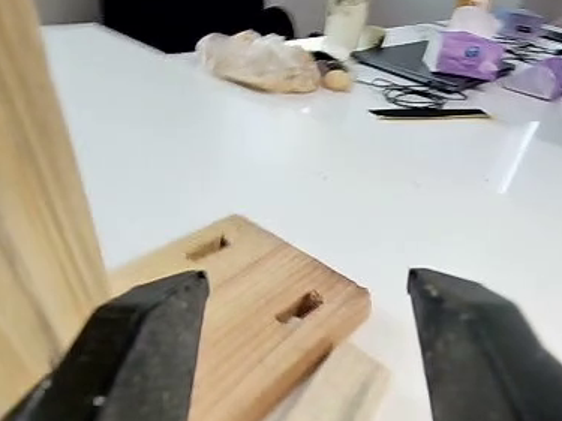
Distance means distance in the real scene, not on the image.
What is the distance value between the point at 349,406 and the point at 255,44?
2.184ft

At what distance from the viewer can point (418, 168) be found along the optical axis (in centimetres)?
54.3

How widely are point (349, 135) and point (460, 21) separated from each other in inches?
17.16

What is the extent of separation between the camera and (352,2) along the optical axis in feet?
2.98

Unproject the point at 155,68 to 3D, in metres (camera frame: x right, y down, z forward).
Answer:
(-0.193, -0.218, 0.755)

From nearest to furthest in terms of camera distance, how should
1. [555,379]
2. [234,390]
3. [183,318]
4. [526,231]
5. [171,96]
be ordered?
[555,379] → [183,318] → [234,390] → [526,231] → [171,96]

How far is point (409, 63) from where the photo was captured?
3.067 ft

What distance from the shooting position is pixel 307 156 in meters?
0.54

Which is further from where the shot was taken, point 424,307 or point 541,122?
point 541,122

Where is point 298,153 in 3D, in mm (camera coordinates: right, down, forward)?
(22, -66, 542)

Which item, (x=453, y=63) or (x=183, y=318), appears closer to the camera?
(x=183, y=318)

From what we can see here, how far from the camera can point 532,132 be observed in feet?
2.30

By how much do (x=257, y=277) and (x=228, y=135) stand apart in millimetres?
301

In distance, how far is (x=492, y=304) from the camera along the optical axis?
0.07 meters

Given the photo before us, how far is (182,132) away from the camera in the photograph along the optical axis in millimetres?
557

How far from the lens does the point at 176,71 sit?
75.3 cm

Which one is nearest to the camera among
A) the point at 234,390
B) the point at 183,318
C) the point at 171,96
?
the point at 183,318

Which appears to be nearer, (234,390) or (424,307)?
(424,307)

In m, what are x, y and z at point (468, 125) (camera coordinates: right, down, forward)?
(0.289, -0.132, 0.696)

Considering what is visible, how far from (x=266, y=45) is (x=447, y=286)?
2.439 feet

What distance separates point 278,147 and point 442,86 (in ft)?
1.46

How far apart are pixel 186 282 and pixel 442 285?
5.1 cm

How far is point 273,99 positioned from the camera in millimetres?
696
